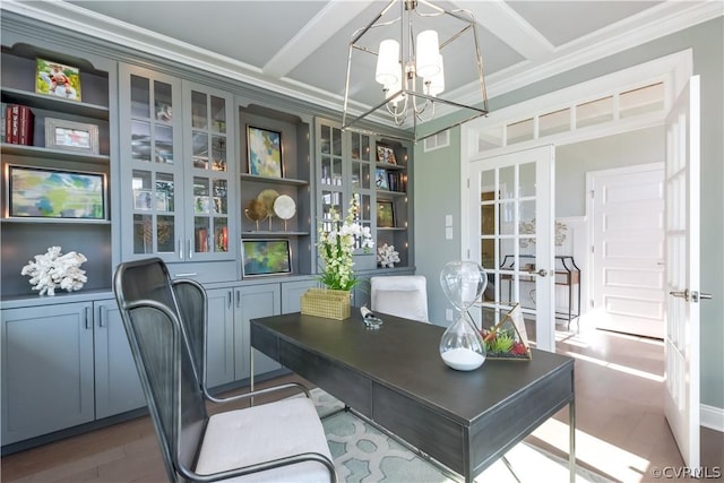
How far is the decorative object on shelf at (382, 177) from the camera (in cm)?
414.1
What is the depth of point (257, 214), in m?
3.246
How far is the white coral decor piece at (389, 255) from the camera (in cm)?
408.2
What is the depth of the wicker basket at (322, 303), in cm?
204.9
